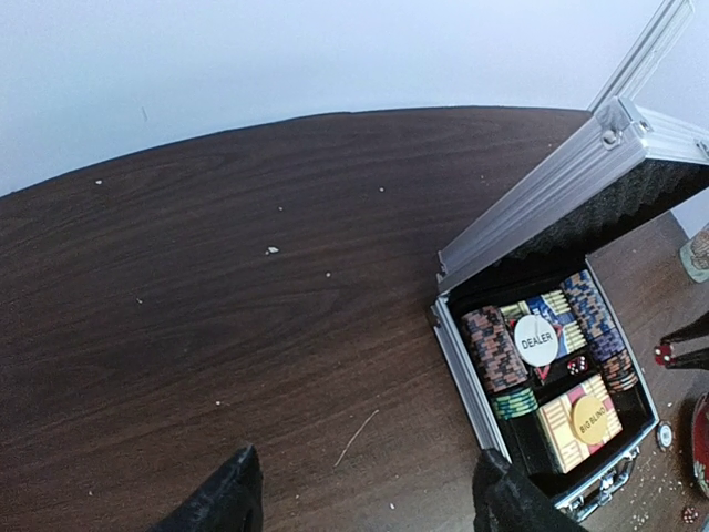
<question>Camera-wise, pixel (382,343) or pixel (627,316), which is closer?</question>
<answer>pixel (382,343)</answer>
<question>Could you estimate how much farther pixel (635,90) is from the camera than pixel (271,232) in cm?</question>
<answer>approximately 27.6 centimetres</answer>
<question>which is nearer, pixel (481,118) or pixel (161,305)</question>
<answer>pixel (161,305)</answer>
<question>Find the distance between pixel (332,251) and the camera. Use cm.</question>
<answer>approximately 34.2 centimetres</answer>
